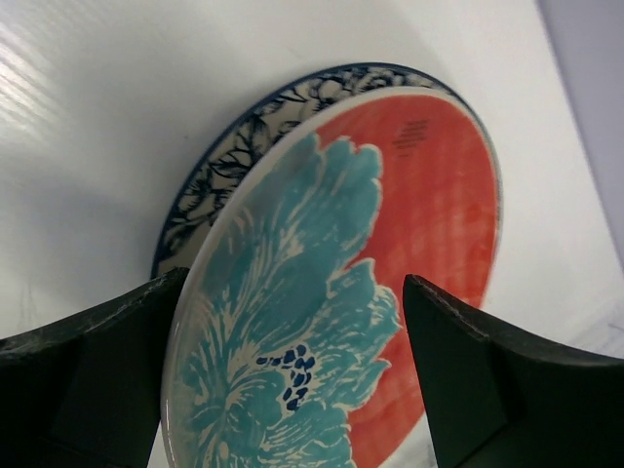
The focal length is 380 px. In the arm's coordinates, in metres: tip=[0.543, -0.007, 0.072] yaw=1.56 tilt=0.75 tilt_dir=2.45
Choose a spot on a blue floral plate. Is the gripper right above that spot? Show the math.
Blue floral plate: pixel (263, 126)
Spot straight below the gripper: (282, 269)
Error right in the image ≈ 0.000 m
Error up in the image ≈ 0.057 m
Image right, in the arm's axes = (cos(yaw), sin(yaw)) = (cos(1.56), sin(1.56)) = (0.011, 1.000)
Image up, in the arm's axes = (-sin(yaw), cos(yaw)) = (-1.000, 0.011)
Move = error right × image right + error up × image up = 0.000 × (0.011, 1.000) + 0.057 × (-1.000, 0.011) = (-0.057, 0.001) m
Target = tip + move = (0.543, -0.007) + (-0.057, 0.001) = (0.486, -0.006) m
Length of the move = √((-0.057)² + 0.001²) = 0.057 m
Lined up (within 0.02 m)? 0.057 ≥ 0.02, so no
